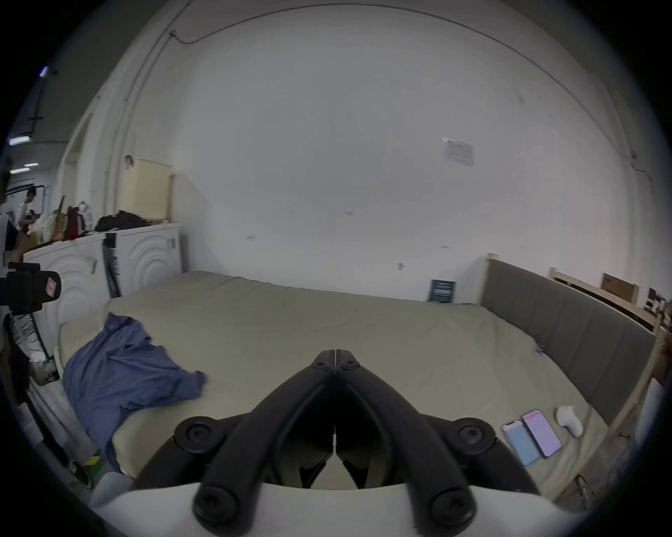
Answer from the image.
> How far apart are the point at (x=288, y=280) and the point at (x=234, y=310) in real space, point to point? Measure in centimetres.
It's about 53.5 cm.
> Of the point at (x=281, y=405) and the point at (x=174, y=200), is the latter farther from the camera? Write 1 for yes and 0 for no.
1
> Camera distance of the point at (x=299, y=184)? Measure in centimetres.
115.4 cm from the camera.
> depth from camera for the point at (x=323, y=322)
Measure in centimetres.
I'd say 78.7 cm.
